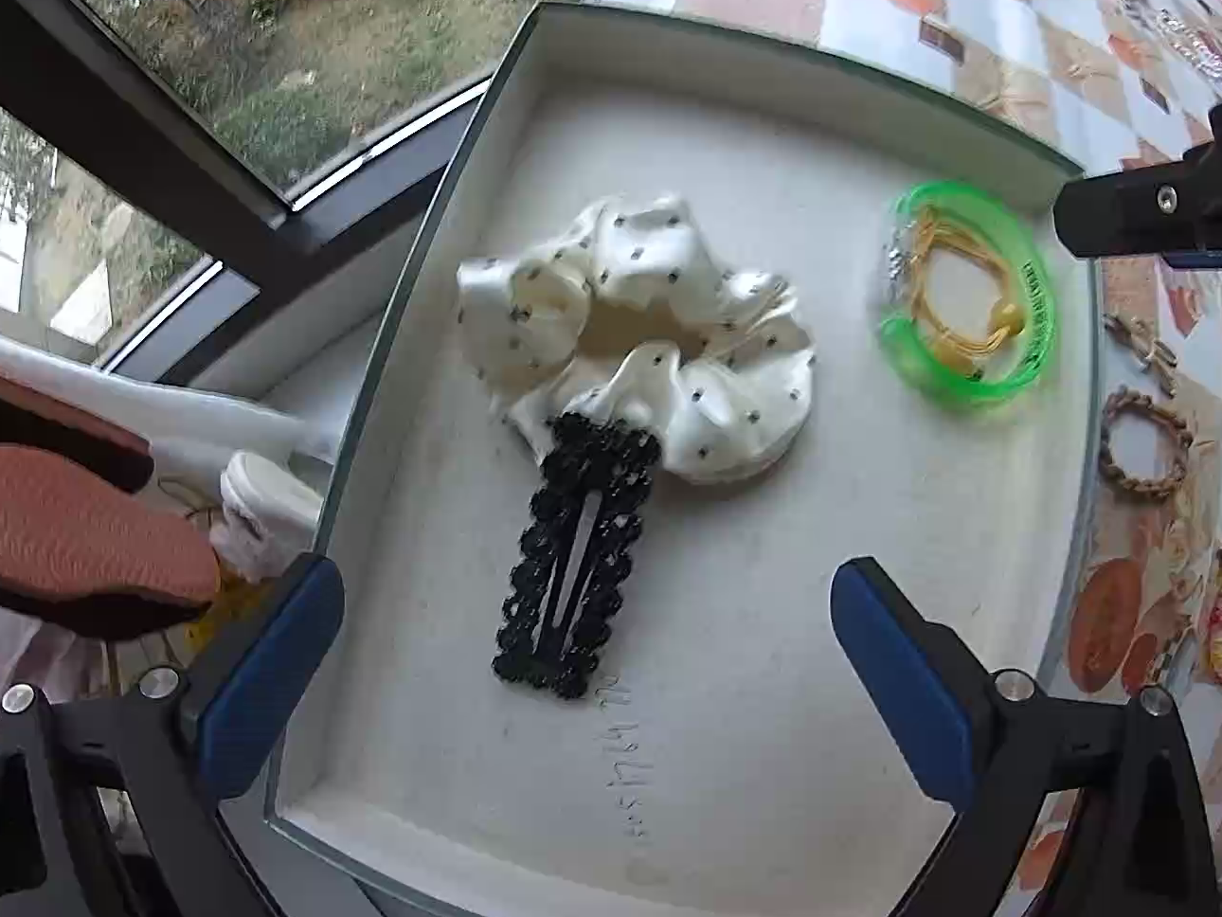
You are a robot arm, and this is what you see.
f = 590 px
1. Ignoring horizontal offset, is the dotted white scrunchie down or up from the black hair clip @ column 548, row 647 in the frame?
up
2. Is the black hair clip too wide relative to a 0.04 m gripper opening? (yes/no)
no
